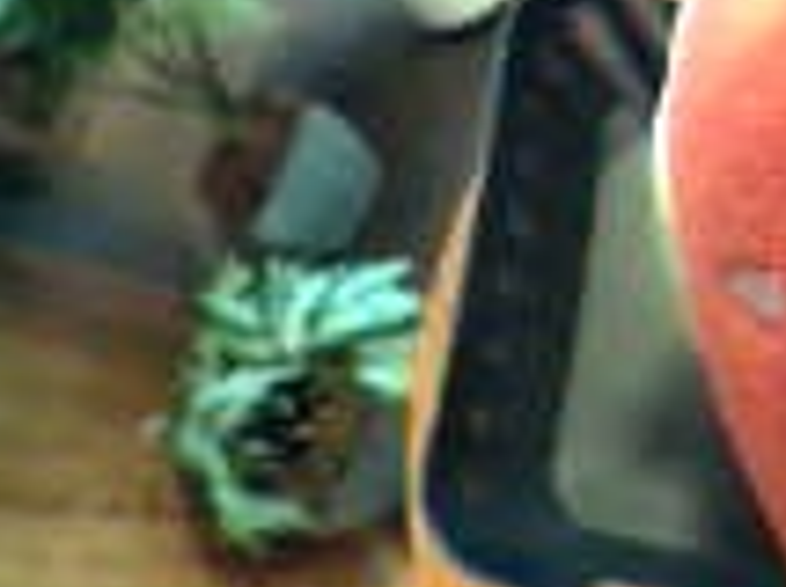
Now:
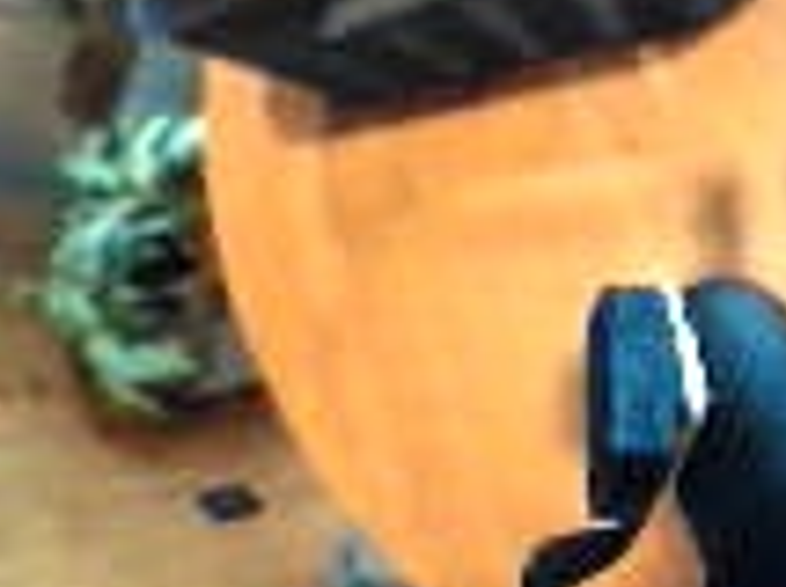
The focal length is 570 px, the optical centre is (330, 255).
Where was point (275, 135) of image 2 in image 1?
hidden
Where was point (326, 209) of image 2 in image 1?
out of view
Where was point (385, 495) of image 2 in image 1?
out of view
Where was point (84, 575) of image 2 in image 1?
out of view
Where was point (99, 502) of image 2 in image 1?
out of view
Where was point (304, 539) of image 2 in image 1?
out of view
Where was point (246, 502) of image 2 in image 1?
out of view
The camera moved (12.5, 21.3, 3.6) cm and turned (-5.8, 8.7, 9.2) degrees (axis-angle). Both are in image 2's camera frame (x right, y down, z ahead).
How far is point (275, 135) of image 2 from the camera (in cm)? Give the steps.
Match in image 1: hidden, so can't triangulate
Depth ≈ 40.3 cm
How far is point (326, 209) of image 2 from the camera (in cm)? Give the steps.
Match in image 1: out of view, so can't triangulate
Depth ≈ 36.0 cm
